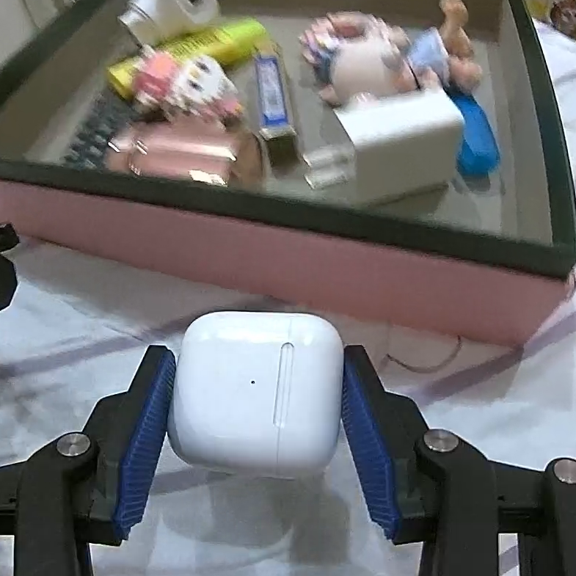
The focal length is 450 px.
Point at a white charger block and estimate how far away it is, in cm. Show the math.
Position in the image: (259, 379)
Endpoints: (174, 384), (340, 401)
Span in pixels = √((340 - 174)² + (401 - 384)²) = 167 px
True span ≈ 4.0 cm
Depth = focal length · true span / span in pixels = 450 · 4.0 / 167 = 10.8 cm
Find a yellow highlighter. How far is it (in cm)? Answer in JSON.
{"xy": [230, 42], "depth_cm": 25.5}
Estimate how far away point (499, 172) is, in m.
0.191
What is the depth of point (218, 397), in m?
0.101
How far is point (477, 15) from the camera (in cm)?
25.0
